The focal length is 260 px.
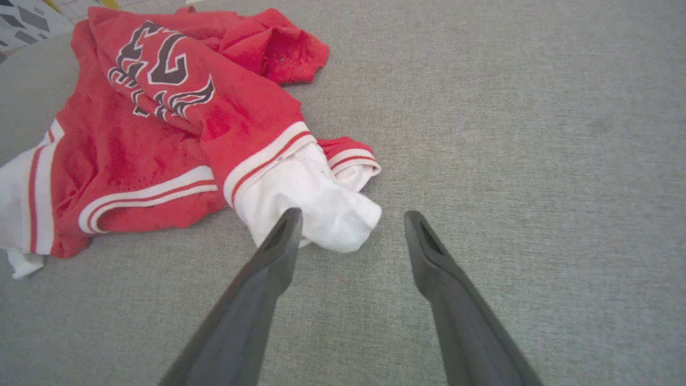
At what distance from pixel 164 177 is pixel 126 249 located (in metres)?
0.057

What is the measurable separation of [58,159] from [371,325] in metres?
0.251

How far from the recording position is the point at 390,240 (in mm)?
153

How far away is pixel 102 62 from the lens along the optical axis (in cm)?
23.4

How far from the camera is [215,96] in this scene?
17.7cm

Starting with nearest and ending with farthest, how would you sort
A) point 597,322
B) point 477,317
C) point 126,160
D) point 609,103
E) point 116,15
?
1. point 477,317
2. point 597,322
3. point 609,103
4. point 126,160
5. point 116,15

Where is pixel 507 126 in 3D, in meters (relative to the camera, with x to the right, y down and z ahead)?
(0.104, -0.042, 0.166)

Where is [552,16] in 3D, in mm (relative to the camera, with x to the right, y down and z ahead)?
(162, -137, 198)

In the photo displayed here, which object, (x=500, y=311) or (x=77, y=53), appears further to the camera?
(x=77, y=53)

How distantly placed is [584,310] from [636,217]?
2.39 inches

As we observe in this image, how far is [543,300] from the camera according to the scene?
0.432 ft

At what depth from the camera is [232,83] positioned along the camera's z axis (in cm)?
17.1

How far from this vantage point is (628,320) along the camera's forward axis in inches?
4.84

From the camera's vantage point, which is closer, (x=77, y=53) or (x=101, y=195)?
(x=101, y=195)

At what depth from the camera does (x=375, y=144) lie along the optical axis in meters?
0.178

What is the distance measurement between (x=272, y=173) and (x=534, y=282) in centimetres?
14.3

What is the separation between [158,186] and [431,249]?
19.0 cm

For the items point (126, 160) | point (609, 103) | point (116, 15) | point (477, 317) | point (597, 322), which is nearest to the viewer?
point (477, 317)

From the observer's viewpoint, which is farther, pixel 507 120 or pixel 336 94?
pixel 336 94

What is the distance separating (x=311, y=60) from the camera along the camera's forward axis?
212 millimetres

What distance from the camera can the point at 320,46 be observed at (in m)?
0.214

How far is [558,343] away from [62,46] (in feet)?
1.940

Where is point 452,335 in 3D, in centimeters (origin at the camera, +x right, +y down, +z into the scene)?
(2.7, 3.6, 6.6)
